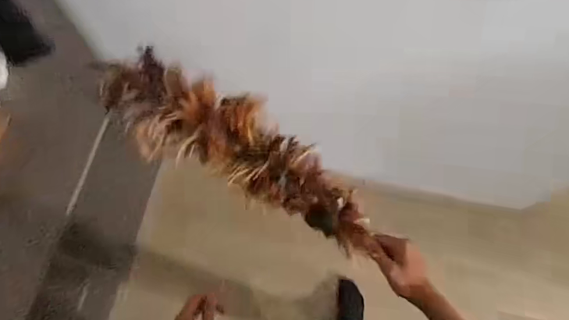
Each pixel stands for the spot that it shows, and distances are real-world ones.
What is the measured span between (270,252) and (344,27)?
102.7 cm

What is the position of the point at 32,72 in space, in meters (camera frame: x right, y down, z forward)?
(-0.765, -0.266, 1.243)

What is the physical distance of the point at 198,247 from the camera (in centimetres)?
158.5

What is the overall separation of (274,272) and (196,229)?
352 millimetres

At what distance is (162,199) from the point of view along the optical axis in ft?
5.064

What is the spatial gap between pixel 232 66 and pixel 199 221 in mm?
840

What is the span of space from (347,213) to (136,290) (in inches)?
43.09

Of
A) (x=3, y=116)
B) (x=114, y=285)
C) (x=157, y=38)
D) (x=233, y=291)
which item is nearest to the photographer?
(x=157, y=38)

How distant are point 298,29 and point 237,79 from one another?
172 millimetres

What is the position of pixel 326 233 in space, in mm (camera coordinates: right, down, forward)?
(71, 122, 686)

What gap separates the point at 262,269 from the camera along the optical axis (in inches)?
64.11

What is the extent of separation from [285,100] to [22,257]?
3.088 ft

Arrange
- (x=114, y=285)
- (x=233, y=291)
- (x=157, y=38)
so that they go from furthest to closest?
1. (x=233, y=291)
2. (x=114, y=285)
3. (x=157, y=38)

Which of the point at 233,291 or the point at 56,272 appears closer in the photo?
the point at 56,272

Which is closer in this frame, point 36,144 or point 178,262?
point 36,144

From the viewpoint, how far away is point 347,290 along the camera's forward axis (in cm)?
161.2

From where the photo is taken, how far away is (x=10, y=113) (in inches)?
47.71

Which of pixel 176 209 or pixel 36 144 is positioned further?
pixel 176 209

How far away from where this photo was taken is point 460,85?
2.683 m

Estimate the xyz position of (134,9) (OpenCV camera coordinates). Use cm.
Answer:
(-29.0, -29.2, 79.4)

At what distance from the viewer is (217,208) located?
1603mm

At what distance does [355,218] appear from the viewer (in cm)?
68.1

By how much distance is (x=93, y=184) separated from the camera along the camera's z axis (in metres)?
1.355
